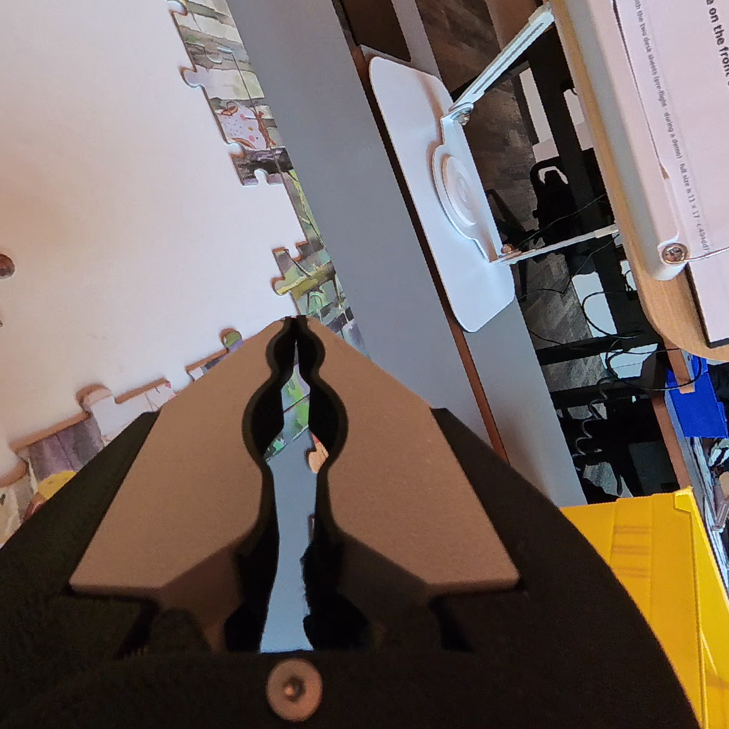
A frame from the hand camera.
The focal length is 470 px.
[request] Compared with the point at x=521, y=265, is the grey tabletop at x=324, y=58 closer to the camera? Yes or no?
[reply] Yes.
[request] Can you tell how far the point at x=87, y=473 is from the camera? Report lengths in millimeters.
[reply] 76 millimeters.
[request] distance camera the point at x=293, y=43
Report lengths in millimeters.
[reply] 279 millimeters.
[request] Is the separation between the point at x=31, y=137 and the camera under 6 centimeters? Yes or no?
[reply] No.
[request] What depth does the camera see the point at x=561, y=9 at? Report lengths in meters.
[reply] 0.284 meters.
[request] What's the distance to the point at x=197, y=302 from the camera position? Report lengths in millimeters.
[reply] 181 millimeters.
